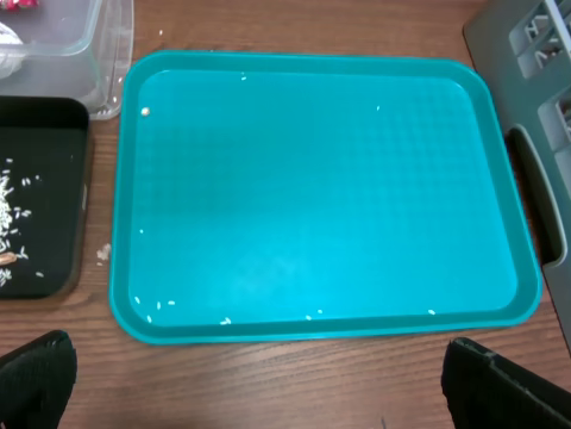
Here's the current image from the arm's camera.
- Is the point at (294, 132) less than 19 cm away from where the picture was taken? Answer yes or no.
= No
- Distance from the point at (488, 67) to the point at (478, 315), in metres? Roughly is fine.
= 0.29
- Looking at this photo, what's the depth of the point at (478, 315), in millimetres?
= 384
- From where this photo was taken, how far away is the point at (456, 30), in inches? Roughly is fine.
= 20
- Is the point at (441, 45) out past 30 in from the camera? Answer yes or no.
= No
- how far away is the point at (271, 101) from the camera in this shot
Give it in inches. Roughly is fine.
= 17
